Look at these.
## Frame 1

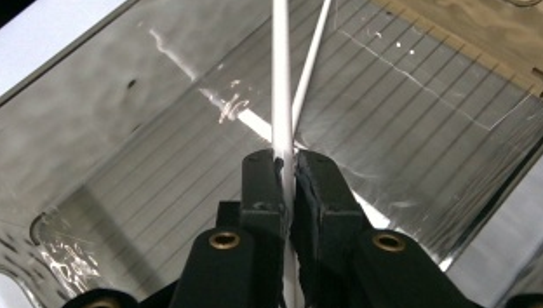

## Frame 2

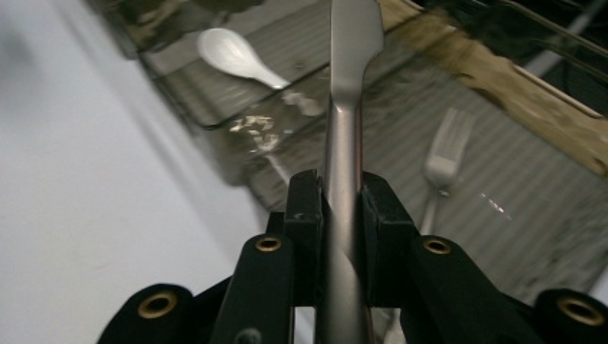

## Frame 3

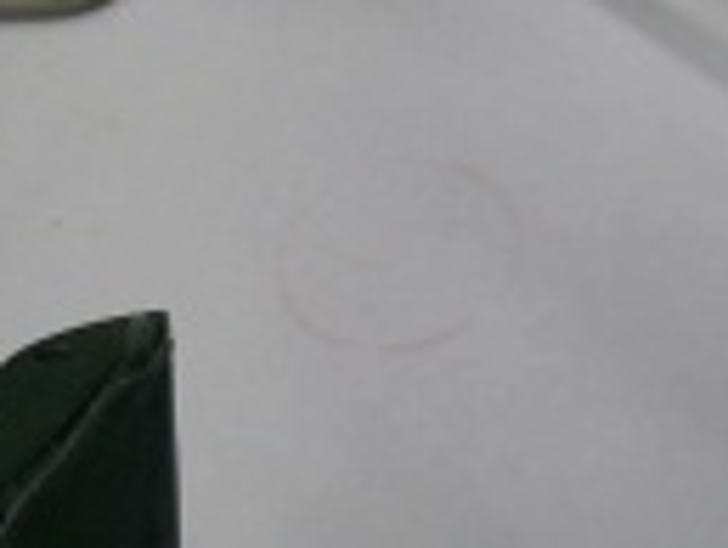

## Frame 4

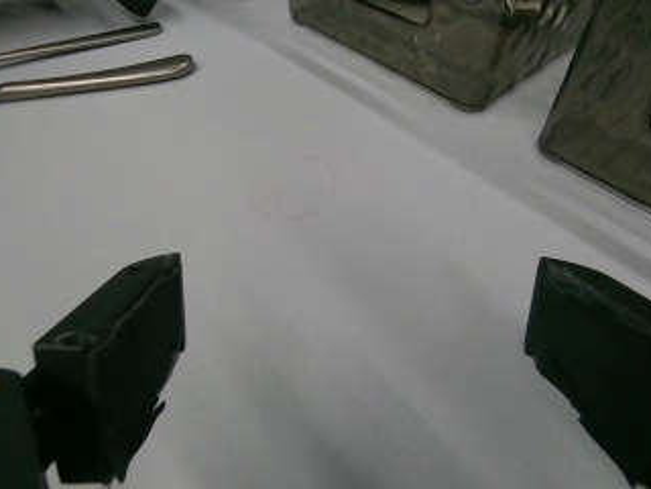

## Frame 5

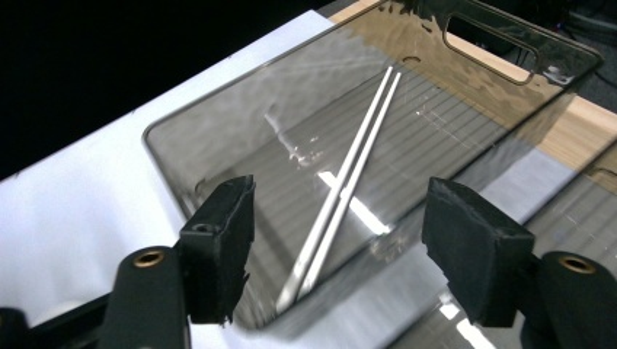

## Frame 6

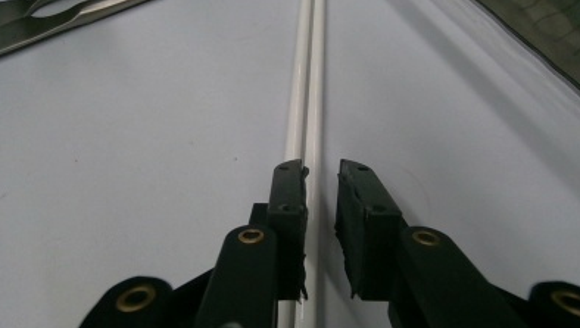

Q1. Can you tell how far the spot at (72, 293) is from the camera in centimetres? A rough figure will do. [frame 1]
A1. 19

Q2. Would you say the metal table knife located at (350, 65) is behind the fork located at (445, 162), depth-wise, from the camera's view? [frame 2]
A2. no

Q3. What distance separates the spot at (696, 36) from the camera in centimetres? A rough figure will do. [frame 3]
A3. 22

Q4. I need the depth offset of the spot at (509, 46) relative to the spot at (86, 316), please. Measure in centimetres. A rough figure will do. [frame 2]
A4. 7

